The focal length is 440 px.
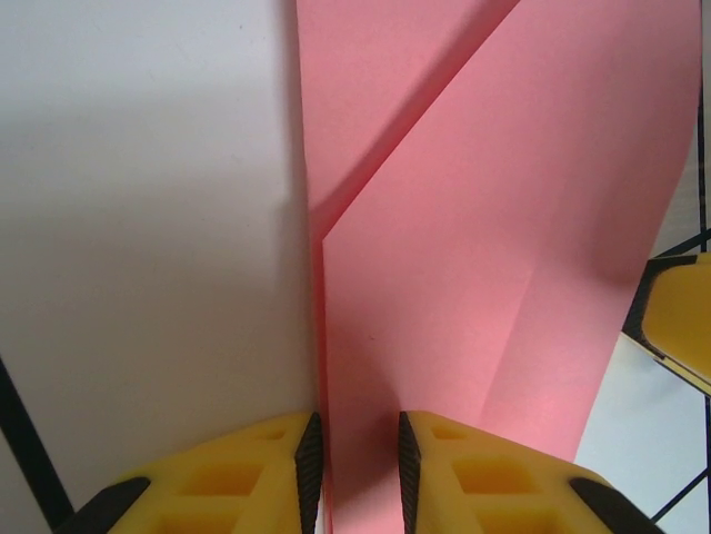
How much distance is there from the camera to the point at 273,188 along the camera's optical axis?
83 mm

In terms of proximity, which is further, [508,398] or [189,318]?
[508,398]

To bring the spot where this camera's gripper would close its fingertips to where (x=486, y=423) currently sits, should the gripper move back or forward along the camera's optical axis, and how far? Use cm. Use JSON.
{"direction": "forward", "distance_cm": 1.9}

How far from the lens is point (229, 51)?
7.6 centimetres

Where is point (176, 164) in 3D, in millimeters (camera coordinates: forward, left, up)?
(75, 30, 18)

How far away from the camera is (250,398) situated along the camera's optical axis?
86mm

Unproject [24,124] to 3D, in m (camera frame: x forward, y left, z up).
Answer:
(0.065, 0.049, 0.022)

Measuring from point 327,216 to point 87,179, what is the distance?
1.62 inches

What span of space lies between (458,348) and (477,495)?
1.86 inches

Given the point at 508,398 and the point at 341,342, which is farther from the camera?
the point at 508,398

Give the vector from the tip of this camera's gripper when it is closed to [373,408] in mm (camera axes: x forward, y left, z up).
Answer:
(2, -3, 4)

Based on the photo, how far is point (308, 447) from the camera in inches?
3.15

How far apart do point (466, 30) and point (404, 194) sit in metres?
0.039

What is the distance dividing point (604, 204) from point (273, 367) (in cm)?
10.2

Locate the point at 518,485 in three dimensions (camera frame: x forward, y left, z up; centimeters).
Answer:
(6.9, -2.6, -3.4)

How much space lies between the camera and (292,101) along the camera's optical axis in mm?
82

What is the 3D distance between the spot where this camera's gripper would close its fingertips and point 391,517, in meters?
0.027

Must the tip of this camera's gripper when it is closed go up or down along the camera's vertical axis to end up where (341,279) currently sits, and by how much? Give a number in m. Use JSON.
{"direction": "up", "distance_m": 0.032}

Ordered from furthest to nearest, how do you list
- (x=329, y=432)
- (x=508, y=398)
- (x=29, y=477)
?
(x=508, y=398) → (x=329, y=432) → (x=29, y=477)

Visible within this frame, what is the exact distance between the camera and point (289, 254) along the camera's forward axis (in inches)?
3.38

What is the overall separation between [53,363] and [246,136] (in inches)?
1.95

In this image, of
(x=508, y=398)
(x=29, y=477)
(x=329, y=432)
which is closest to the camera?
(x=29, y=477)

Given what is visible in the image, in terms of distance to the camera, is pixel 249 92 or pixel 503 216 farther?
pixel 503 216

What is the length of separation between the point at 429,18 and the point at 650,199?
3.65 inches

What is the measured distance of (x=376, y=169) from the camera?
90mm

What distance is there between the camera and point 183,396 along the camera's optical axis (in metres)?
0.080

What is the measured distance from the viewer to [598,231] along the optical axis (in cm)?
12.4
